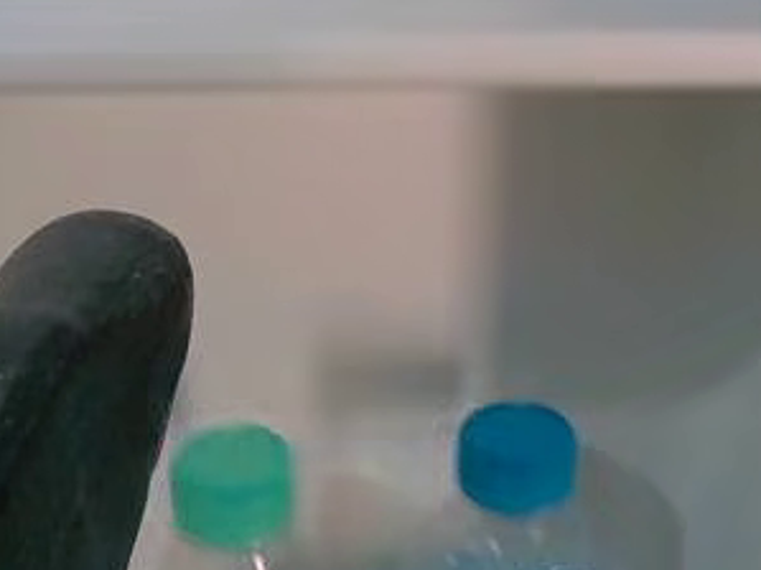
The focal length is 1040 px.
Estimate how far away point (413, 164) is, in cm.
24.4
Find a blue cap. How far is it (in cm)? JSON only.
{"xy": [515, 451], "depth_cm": 23.6}
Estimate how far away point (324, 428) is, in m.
0.274
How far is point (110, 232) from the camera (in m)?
0.090
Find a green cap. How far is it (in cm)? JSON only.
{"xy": [232, 472], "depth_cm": 25.2}
